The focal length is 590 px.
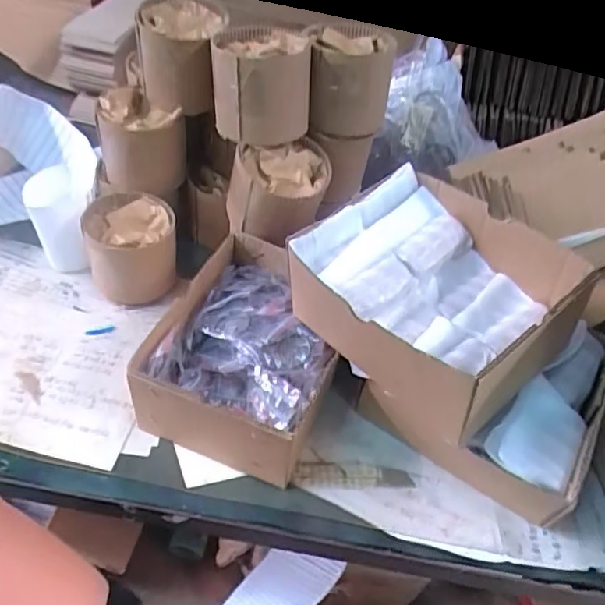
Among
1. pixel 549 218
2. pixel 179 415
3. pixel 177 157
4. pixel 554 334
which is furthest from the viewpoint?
pixel 177 157

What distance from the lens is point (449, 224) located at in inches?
20.16

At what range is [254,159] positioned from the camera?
0.578m

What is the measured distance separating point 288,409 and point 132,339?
199 mm

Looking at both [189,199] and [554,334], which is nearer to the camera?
[554,334]

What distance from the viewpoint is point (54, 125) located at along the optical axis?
734mm

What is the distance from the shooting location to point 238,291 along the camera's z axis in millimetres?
560

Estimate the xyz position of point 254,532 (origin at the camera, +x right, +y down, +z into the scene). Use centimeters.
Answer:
(-4.0, 19.4, 49.5)

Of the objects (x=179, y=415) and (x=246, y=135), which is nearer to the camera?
(x=179, y=415)

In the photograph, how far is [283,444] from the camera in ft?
1.493

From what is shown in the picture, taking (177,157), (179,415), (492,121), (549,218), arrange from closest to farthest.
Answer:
1. (179,415)
2. (549,218)
3. (177,157)
4. (492,121)

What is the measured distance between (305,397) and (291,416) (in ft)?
0.070

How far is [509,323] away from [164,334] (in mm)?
296

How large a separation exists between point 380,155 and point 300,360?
31.9cm

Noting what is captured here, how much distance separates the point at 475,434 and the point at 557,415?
7.4 cm

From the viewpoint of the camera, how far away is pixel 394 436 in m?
0.557

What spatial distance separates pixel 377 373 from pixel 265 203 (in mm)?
201

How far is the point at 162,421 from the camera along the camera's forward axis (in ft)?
1.666

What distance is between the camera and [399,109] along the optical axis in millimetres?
686

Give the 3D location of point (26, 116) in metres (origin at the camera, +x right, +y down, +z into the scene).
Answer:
(-0.355, -0.239, 0.753)

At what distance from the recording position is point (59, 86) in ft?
3.004

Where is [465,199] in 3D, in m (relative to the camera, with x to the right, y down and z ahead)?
(0.144, -0.091, 0.517)

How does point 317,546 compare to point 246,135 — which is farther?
point 246,135
